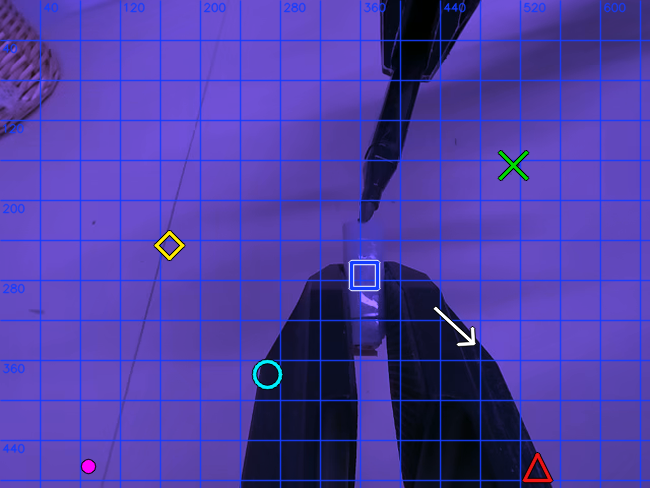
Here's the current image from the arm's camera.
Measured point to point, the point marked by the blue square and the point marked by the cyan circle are 3.5 cm apart.
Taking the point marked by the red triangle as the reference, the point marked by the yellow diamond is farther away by 22.4 cm.
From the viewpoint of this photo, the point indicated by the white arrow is 6.9 cm away.
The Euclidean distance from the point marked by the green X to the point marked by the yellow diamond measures 22.9 cm.
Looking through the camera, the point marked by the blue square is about 9.3 cm away.
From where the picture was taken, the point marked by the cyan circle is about 6.6 cm away.
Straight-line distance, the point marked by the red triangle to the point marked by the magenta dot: 23.5 cm.
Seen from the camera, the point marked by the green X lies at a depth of 23.6 cm.
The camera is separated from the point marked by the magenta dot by 20.9 cm.
